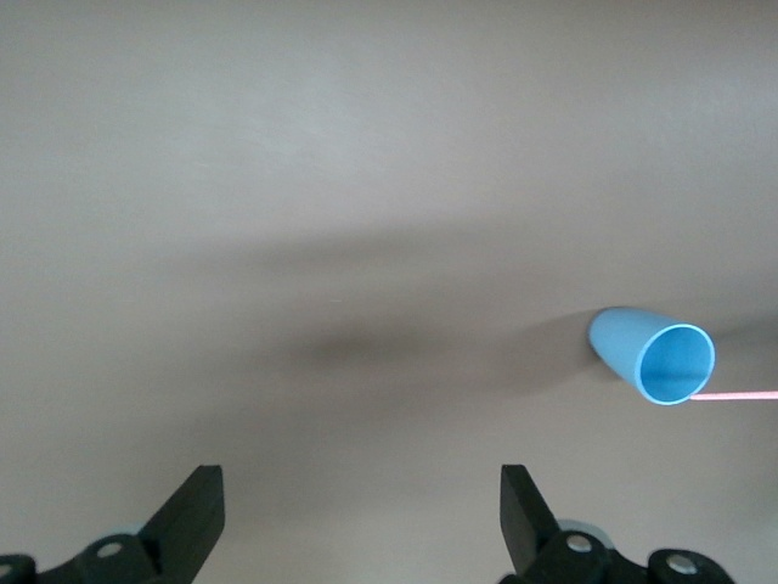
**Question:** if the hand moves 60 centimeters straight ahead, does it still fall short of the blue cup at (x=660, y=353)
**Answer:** nope

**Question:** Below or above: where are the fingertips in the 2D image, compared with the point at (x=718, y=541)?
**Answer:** above

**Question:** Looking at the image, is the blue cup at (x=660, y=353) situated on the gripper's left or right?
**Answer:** right

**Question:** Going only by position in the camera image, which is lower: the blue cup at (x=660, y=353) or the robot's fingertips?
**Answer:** the robot's fingertips

